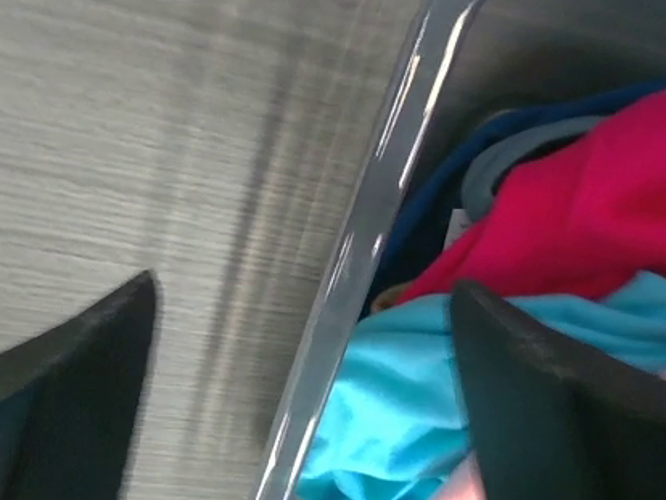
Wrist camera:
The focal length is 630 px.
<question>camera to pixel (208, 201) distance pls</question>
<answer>0.241 meters</answer>
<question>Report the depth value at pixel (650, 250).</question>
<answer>0.178 meters</answer>
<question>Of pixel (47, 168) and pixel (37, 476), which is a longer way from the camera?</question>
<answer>pixel (47, 168)</answer>
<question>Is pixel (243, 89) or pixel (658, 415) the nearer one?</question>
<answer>pixel (658, 415)</answer>
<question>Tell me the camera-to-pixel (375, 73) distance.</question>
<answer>0.231 meters</answer>
